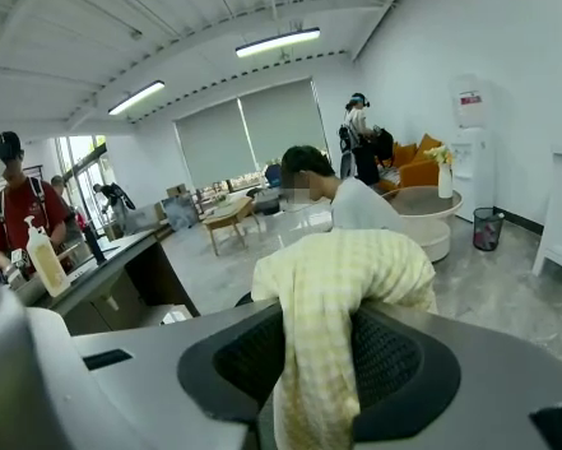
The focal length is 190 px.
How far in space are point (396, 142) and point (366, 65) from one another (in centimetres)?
168.2

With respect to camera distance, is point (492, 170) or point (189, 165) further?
point (189, 165)

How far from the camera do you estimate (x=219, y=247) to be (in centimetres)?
264.7

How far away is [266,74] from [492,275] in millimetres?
4720

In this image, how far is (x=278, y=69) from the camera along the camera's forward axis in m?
3.366

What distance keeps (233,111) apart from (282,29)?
2.097m

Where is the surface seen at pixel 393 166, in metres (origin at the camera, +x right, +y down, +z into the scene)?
(1.652, -0.872, 2.465)

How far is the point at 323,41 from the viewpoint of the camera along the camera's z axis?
2.534 meters

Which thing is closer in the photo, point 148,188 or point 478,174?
point 478,174

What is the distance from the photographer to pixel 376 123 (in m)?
3.138

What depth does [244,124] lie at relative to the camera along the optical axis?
12.973 ft

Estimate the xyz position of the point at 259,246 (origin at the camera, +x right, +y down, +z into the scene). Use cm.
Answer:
(-25.8, 25.7, 231.8)

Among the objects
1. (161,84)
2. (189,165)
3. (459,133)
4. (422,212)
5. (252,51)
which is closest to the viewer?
(422,212)

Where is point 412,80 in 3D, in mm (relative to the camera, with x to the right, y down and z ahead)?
(1608, -1859, 1700)

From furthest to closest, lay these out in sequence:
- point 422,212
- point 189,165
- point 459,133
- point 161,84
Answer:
point 189,165 > point 161,84 > point 459,133 > point 422,212

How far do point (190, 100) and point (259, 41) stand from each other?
2542 millimetres

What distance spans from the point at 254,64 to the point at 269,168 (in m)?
2.141

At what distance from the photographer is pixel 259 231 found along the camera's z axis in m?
2.809

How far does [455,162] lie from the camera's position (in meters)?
1.200

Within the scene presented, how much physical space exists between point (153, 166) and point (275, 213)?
344.3 centimetres

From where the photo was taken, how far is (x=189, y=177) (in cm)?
448.9

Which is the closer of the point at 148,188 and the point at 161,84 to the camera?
the point at 161,84

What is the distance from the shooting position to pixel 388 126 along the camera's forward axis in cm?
275.7
